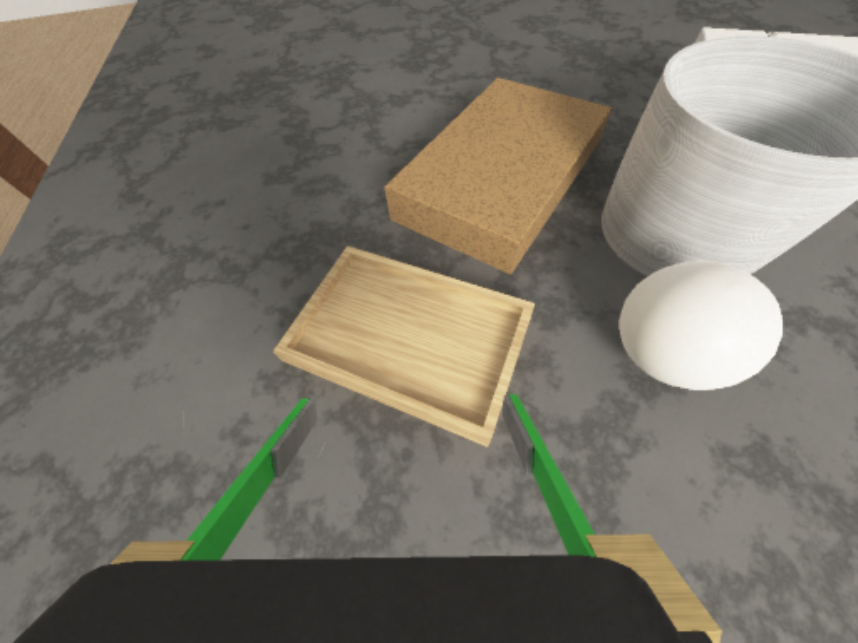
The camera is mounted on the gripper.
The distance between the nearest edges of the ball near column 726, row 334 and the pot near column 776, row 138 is 0.7 in.
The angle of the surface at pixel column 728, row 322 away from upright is 60 deg.
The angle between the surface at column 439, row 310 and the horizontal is 0 deg.
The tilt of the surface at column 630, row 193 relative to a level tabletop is 87 deg.
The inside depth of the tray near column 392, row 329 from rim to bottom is 0.3 in.
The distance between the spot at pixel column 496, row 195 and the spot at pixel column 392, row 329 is 4.6 in.
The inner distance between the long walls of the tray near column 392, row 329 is 3.1 in.
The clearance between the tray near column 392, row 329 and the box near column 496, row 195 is 1.1 in.
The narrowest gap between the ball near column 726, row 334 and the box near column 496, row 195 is 2.7 in.
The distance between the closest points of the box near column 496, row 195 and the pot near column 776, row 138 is 1.2 in.
